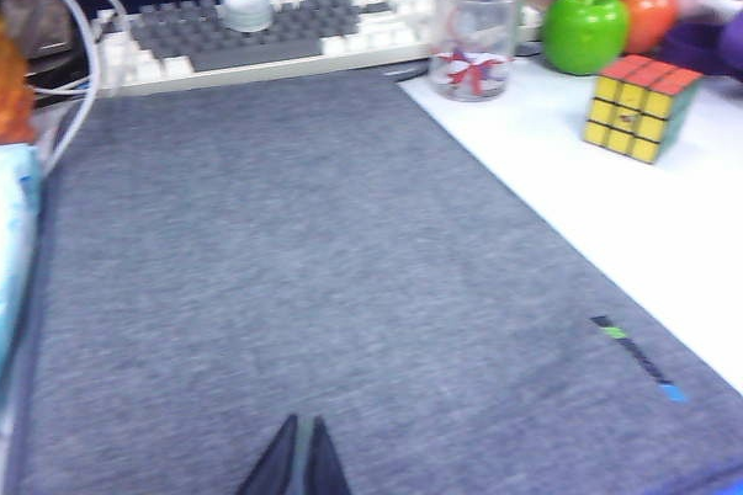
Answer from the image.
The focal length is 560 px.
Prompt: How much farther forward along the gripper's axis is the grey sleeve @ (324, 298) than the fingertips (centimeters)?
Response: 15.1 centimetres

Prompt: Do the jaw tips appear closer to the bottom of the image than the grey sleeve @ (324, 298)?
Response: yes

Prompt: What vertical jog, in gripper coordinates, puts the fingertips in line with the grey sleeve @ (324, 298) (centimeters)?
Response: down 9.5 centimetres

